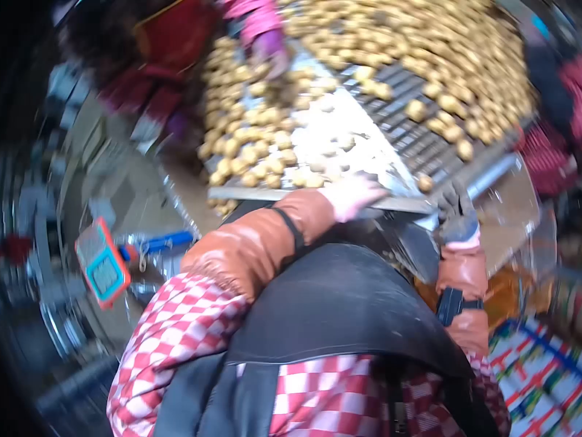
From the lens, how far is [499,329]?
3.165 feet

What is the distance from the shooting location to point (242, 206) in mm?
694

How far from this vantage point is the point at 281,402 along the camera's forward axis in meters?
0.111

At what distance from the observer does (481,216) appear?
614 millimetres

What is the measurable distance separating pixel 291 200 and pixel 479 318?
422mm

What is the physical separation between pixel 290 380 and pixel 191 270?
18.4 cm

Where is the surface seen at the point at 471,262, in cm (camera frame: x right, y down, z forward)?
(32.4, 8.3, 30.2)

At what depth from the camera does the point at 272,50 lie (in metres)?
0.395

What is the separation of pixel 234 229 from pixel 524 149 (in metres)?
0.980

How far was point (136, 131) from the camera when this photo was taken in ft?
4.311

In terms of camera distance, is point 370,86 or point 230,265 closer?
point 230,265

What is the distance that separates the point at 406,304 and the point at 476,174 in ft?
1.557

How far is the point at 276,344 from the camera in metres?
0.155

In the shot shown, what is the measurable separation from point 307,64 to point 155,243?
0.825 meters

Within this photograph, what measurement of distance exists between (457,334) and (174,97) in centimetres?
92.5

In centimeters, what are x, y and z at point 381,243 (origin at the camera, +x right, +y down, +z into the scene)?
(54.0, 15.1, 127.0)

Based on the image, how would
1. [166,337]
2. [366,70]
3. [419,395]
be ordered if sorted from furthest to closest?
[366,70] → [166,337] → [419,395]

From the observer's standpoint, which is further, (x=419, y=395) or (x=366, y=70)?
(x=366, y=70)

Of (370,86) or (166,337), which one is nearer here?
(166,337)

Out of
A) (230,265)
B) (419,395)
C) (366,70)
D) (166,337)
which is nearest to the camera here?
(419,395)

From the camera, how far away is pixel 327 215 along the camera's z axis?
42.4 cm

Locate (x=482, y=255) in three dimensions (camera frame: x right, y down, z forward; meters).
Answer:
(0.355, 0.070, 0.300)

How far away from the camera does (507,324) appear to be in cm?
96.0
